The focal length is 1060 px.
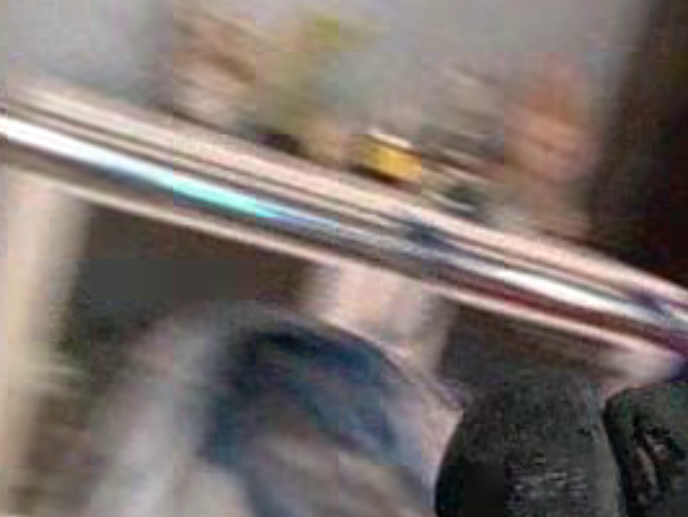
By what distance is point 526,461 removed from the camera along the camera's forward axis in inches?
2.74

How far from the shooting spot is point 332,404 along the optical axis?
1.777 feet

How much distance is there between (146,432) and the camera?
0.539 metres

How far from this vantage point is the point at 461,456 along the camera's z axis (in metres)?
0.075

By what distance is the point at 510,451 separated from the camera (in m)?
0.072
